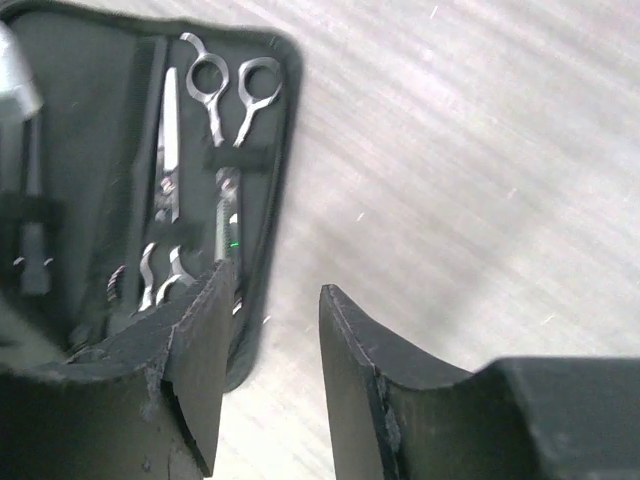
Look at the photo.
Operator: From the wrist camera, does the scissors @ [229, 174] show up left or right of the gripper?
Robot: My answer: left.
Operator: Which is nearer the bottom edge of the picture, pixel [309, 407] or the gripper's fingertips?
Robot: Pixel [309, 407] is nearer the bottom of the picture than the gripper's fingertips.
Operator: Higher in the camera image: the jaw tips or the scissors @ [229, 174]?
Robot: In the camera image, the scissors @ [229, 174] appears higher than the jaw tips.
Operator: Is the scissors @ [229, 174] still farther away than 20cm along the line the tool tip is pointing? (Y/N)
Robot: N
